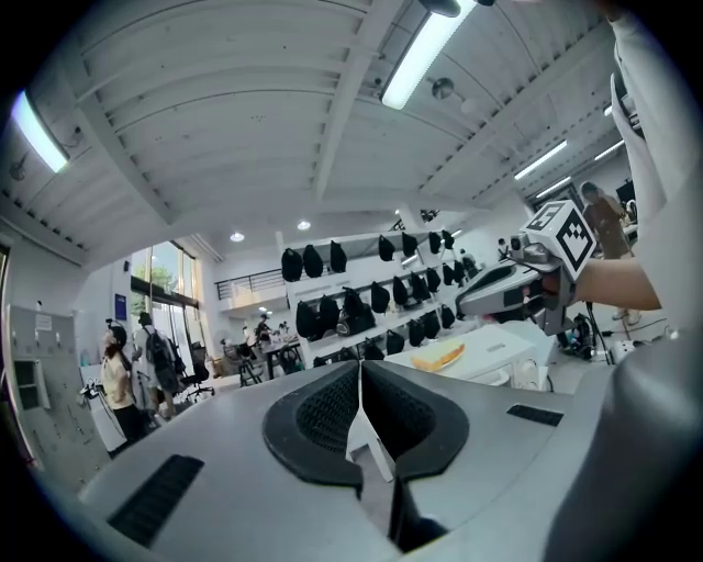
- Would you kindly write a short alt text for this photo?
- A fisheye view from a gripper in a bright, white workspace with rows of black bags and several people in the background.
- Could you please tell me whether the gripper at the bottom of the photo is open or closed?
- Closed, or very nearly so
- In this picture, how far from the camera is the point at column 400, row 160?
- roughly 1.98 m
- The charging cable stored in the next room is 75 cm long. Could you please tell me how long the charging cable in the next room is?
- 75 cm
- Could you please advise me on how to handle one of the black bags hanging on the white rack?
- Grip it by its top loop or strap and lift it gently off the rack.
